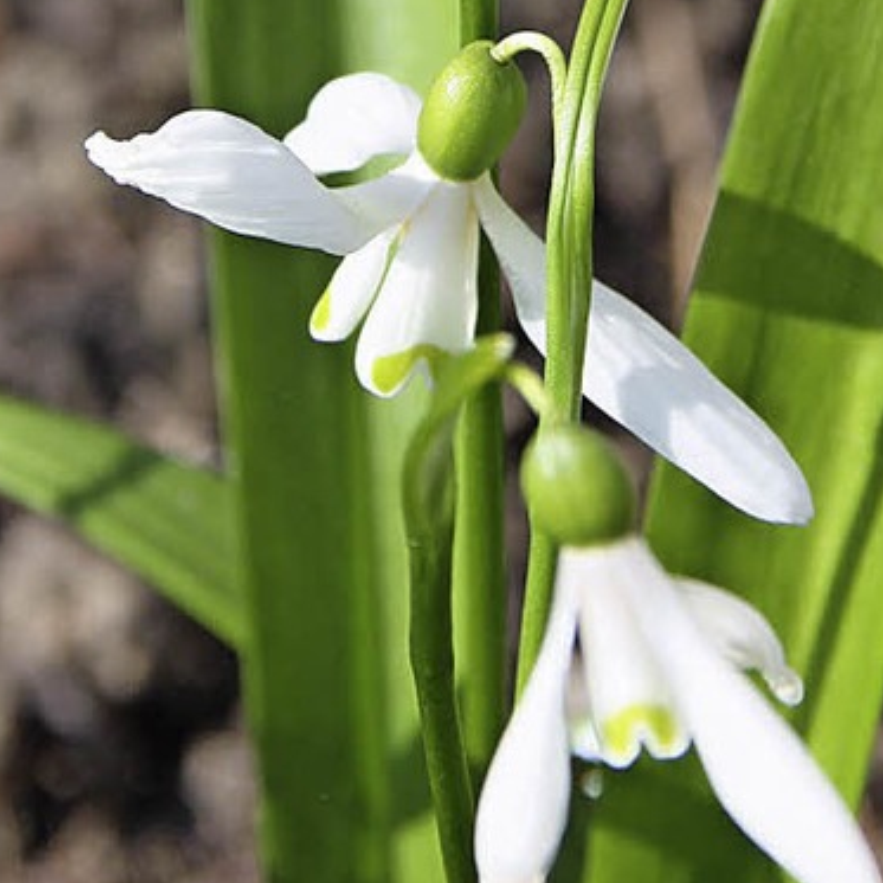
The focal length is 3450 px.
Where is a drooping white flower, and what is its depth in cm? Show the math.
Location: (441, 271)
Edge pixels: (93, 136), (810, 505)
Apparent size = √((810 − 93)² + (505 − 136)²) = 806 px
Physical size ≈ 4.2 cm
Distance = focal length × physical size ÷ apparent size = 3450 × 4.2 ÷ 806 = 18.0 cm
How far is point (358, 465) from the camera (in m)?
0.238
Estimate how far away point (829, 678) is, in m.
0.225
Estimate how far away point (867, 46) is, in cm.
21.5
